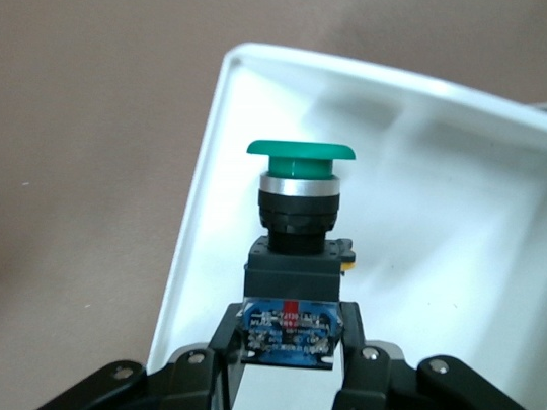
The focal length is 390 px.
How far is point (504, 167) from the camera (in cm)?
22.5
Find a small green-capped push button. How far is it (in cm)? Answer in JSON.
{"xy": [304, 160], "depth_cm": 13.0}
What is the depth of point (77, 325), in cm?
28.1
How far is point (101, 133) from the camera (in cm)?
25.8
